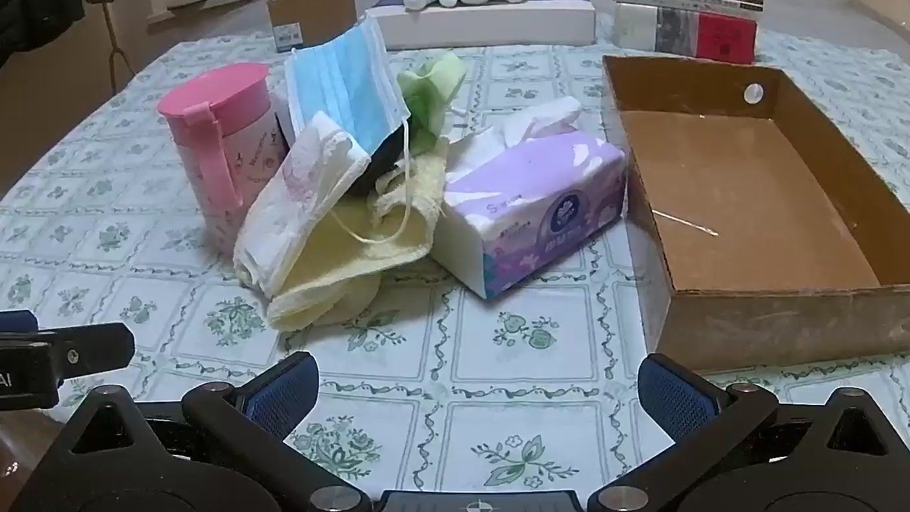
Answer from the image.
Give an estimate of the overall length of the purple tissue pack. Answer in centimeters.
14.8
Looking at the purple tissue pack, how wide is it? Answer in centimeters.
8.1
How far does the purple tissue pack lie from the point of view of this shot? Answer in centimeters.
29.5
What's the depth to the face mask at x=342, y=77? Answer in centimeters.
36.6
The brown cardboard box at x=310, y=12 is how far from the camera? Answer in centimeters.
72.4
